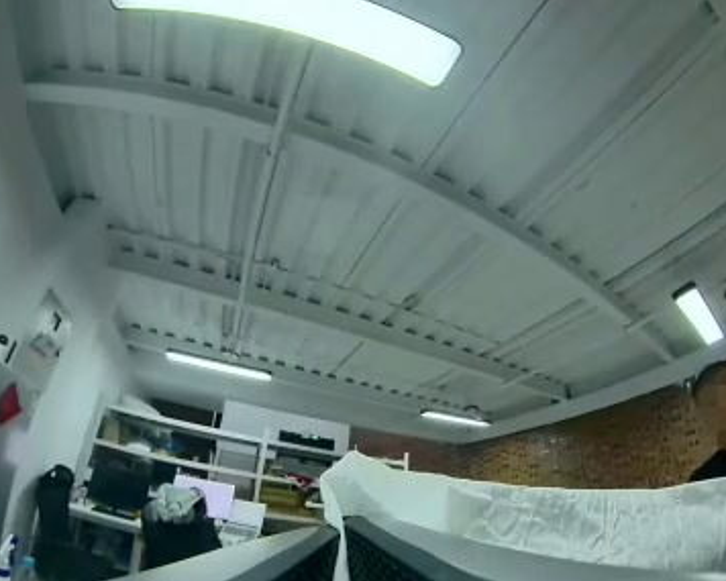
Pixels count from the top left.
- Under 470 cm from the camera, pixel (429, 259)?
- Yes
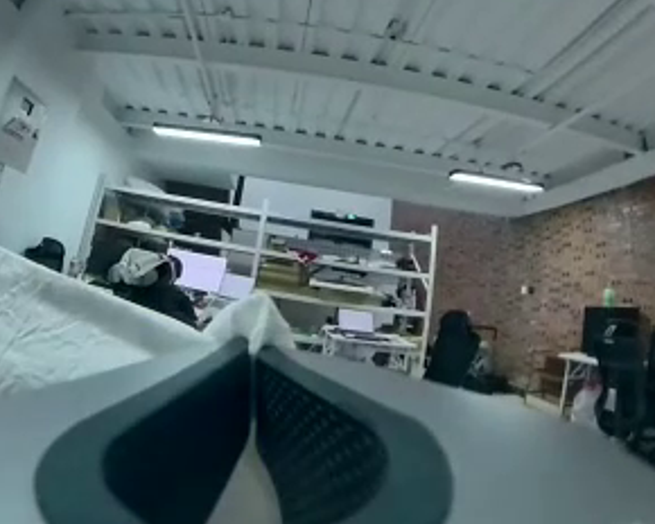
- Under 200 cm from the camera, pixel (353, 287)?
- No
